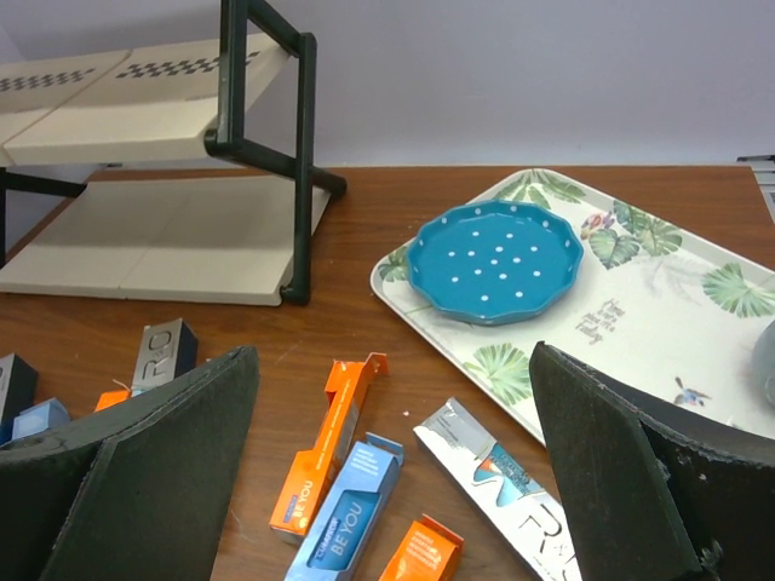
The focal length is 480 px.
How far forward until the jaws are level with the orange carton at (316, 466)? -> I'd say 6.4 cm.
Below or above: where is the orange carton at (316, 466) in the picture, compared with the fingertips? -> The orange carton at (316, 466) appears below the fingertips in the picture.
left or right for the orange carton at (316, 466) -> My answer: left.
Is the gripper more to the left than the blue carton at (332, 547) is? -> No
